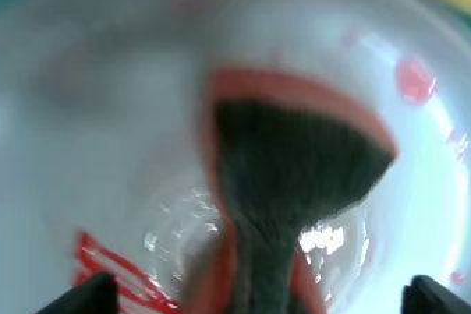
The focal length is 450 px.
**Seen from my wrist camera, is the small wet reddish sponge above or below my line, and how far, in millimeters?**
Jog 19 millimetres up.

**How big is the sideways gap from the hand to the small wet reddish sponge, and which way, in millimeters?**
Estimate: 10 millimetres to the right.

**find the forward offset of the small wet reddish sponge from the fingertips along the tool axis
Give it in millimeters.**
Looks like 32 millimetres.

